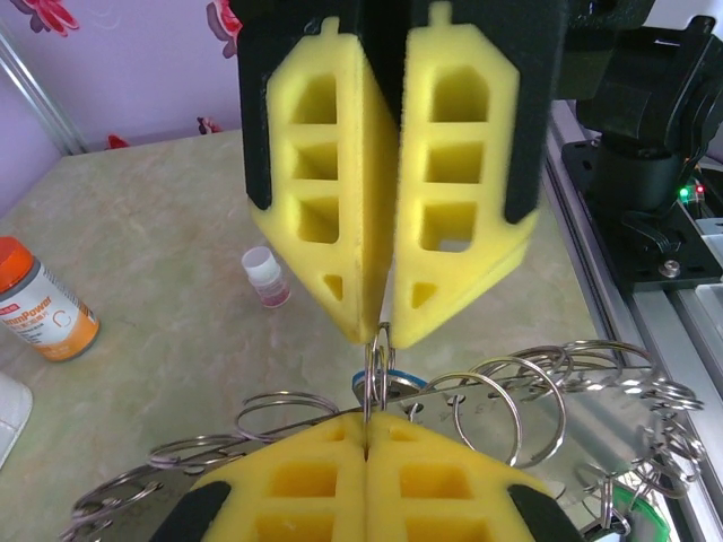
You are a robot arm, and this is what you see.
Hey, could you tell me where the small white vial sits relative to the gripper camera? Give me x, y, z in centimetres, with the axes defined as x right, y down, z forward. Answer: (-8.0, -0.2, 36.1)
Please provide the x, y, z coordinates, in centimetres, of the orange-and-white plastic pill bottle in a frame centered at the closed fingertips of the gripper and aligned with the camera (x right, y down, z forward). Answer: (-26.1, 0.5, 26.4)
